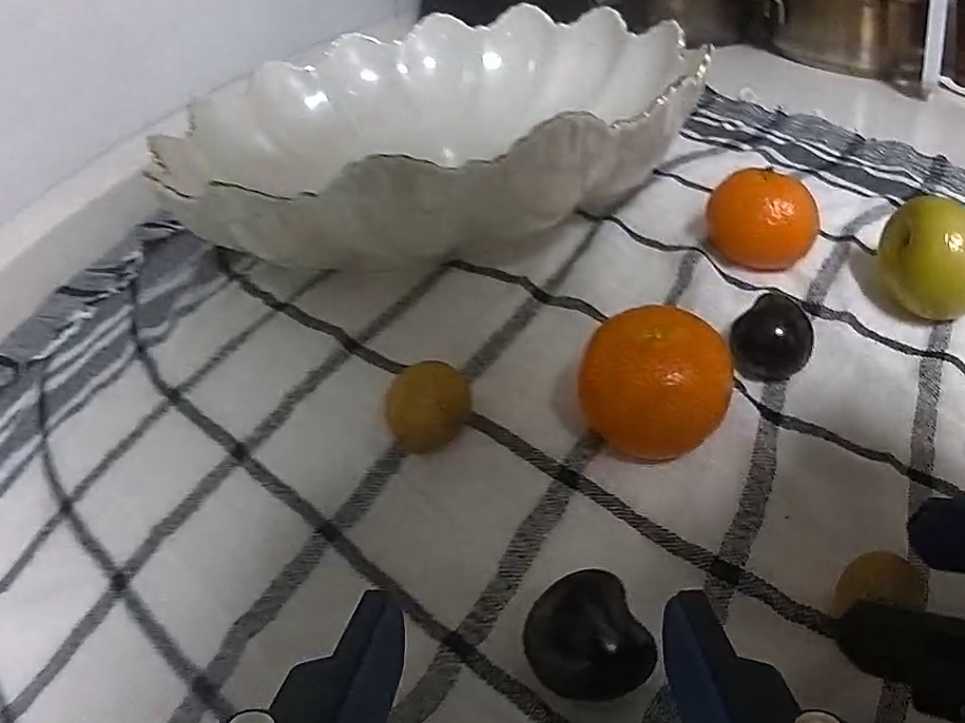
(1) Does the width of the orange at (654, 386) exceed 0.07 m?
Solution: No.
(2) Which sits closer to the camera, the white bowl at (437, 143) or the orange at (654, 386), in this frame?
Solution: orange
